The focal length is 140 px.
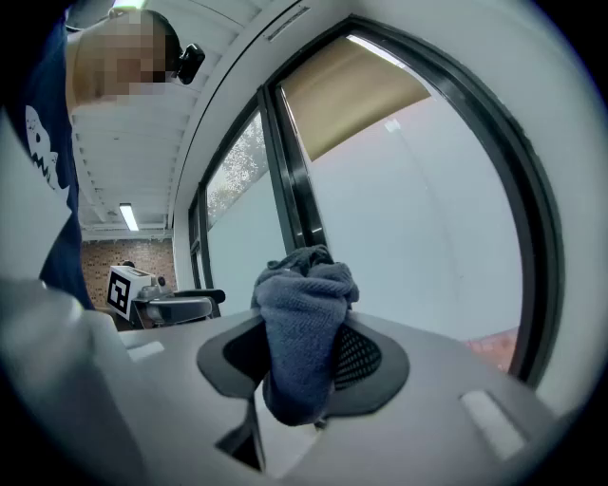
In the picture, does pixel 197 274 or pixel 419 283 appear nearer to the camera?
pixel 419 283

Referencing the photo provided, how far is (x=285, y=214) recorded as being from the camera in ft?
2.104

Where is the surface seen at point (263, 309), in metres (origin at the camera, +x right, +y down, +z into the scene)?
(-0.025, 0.046, 0.082)

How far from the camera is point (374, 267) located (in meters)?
0.445

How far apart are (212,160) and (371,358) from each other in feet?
7.328

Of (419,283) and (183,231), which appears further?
(183,231)

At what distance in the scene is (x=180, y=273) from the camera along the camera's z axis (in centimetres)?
203.0

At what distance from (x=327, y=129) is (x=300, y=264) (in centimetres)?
65.0

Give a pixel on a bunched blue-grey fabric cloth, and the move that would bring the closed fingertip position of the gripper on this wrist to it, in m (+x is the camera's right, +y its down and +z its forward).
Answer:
(305, 323), offset (0.008, -0.003, -0.031)

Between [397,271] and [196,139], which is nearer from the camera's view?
[397,271]

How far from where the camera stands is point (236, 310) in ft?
4.022

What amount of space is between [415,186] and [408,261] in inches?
8.92

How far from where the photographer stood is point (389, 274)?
412 millimetres

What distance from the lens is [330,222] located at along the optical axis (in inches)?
21.84

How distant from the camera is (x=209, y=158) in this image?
5.033 feet

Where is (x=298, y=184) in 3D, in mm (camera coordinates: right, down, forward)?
(-22, -240, 633)

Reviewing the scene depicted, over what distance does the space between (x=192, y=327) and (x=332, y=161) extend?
61.7 centimetres

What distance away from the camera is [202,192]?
6.153 feet
